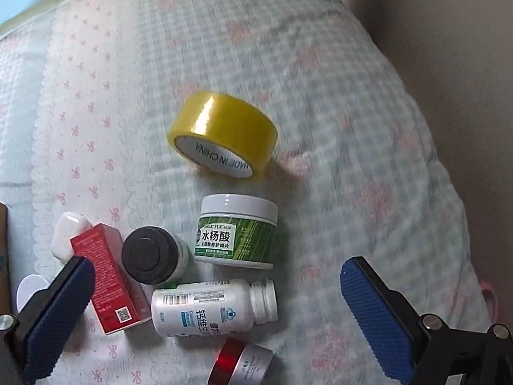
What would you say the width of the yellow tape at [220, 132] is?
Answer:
approx. 8.5 centimetres
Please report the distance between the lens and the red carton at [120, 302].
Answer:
approx. 23.7 centimetres
